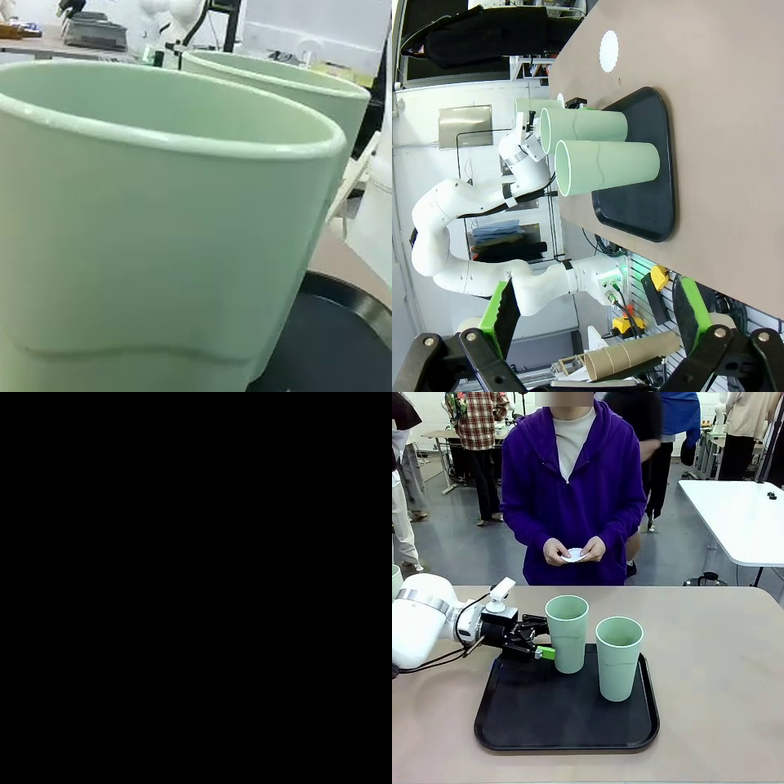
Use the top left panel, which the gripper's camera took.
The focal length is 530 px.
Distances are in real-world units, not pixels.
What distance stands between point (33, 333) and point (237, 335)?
43 mm

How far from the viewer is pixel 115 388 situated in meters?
0.104

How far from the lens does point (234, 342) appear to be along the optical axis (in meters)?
0.108

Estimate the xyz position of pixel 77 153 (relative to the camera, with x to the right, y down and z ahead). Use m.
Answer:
(-0.019, -0.007, 0.083)

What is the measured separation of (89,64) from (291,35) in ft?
7.144

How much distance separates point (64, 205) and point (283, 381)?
0.729 ft

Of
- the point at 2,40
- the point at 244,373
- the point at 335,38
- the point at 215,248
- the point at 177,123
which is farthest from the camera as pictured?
the point at 335,38

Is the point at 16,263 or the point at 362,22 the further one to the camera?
the point at 362,22

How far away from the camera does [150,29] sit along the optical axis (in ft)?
8.480

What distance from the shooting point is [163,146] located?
82mm

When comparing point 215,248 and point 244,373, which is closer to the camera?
point 215,248

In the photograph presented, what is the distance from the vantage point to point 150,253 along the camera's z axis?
9.0cm

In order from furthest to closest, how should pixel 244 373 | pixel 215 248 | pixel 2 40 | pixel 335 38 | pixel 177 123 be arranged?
pixel 335 38
pixel 2 40
pixel 177 123
pixel 244 373
pixel 215 248

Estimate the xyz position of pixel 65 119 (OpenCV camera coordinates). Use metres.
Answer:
(-0.021, -0.013, 0.084)

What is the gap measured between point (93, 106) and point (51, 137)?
72 millimetres

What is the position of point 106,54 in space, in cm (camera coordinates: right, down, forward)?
(-32.8, -53.9, 192.6)

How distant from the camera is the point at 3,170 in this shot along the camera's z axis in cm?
9.2

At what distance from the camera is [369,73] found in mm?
2078

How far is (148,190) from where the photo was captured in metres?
0.085

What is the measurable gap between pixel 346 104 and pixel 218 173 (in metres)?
0.135

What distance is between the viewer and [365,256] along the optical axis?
68.7 cm

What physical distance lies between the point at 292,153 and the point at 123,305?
1.62 inches

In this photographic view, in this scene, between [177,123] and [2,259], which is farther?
[177,123]
